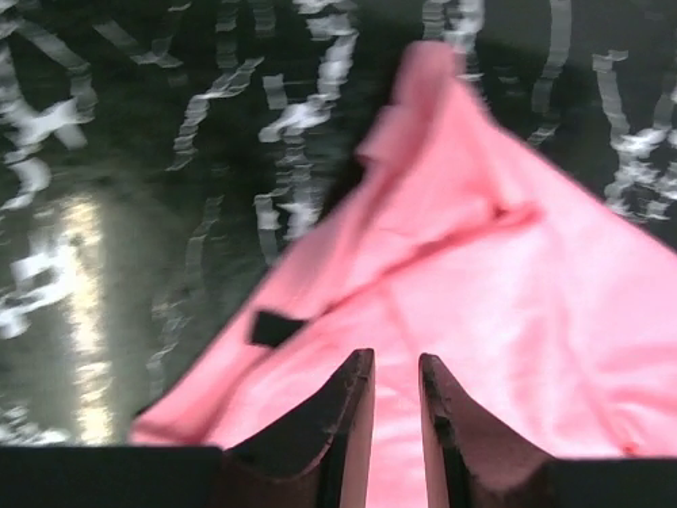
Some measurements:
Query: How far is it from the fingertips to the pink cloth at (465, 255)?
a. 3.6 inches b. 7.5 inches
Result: a.
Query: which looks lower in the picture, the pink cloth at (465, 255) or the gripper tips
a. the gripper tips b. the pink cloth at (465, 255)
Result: a.
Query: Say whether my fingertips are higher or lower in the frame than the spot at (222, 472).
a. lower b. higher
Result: b.
